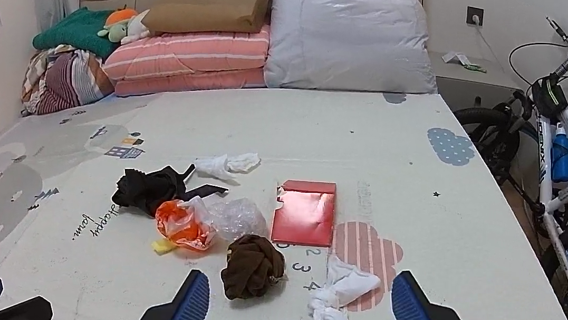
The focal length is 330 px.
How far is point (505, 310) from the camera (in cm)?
33.9
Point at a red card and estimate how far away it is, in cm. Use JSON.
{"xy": [305, 217], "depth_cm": 48.2}
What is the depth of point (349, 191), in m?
0.56
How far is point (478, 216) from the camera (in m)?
0.49
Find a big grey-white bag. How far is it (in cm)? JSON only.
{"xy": [354, 31], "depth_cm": 81.2}
